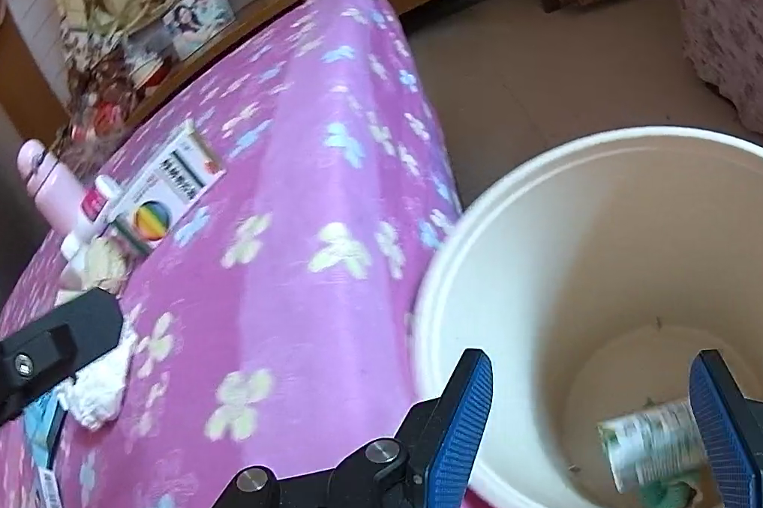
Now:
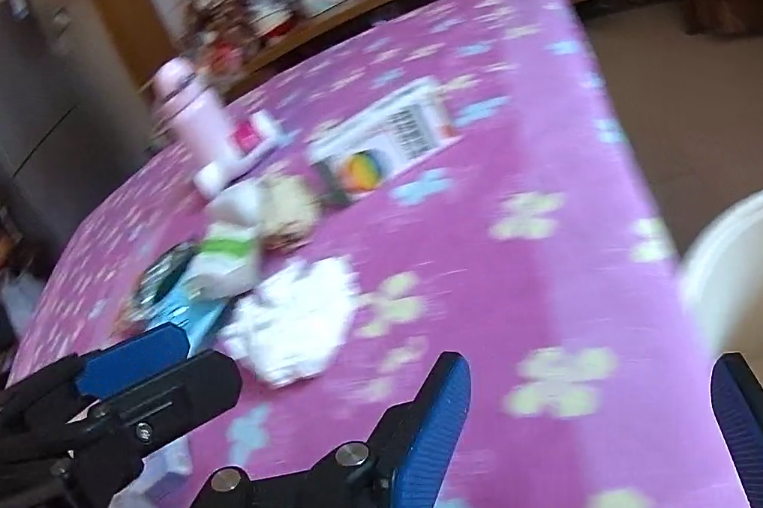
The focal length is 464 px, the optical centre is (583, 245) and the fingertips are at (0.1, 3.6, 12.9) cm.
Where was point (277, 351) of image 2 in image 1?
[83, 398]
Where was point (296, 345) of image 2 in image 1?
[93, 392]
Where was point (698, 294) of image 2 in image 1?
[440, 284]
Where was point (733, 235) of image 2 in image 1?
[495, 214]
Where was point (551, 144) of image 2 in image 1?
[282, 162]
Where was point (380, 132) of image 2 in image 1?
[156, 181]
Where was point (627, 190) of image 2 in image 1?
[331, 195]
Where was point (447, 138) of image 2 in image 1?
[214, 174]
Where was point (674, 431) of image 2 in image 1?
[311, 452]
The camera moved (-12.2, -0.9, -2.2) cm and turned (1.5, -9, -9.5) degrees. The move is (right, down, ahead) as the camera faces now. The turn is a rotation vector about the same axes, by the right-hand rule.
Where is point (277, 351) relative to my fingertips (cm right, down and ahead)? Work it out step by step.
In image 1: (83, 398)
Lens distortion: too large to triangulate
Estimated depth ≈ 20.1 cm
Right of the camera ≈ -16.2 cm
Down from the camera ≈ 5.6 cm
From the fingertips = (right, down, depth) − fingertips = (-16.2, 5.6, 20.1) − (0.1, 3.6, 12.9) = (-16.3, 2.0, 7.2) cm
Between the fingers? no
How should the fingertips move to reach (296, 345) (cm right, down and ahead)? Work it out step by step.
In image 1: (93, 392)
Lens distortion: too large to triangulate
Estimated depth ≈ 20.7 cm
Right of the camera ≈ -15.2 cm
Down from the camera ≈ 5.3 cm
From the fingertips = (right, down, depth) − fingertips = (-15.2, 5.3, 20.7) − (0.1, 3.6, 12.9) = (-15.3, 1.7, 7.8) cm
Between the fingers? no
